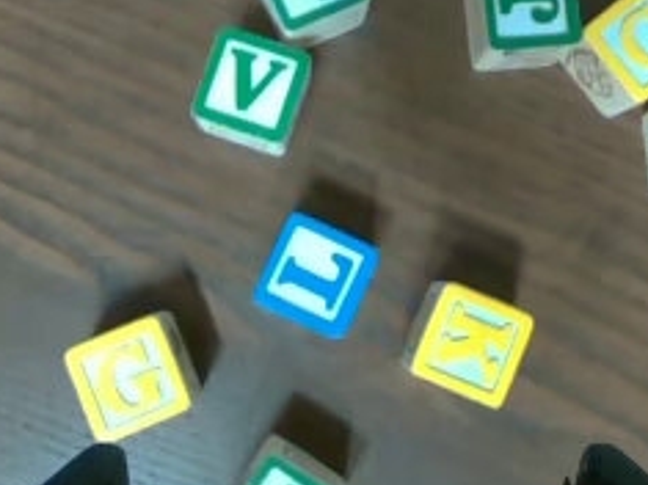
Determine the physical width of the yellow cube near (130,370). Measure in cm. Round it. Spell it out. three centimetres
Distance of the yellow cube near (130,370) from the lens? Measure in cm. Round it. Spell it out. twenty-seven centimetres
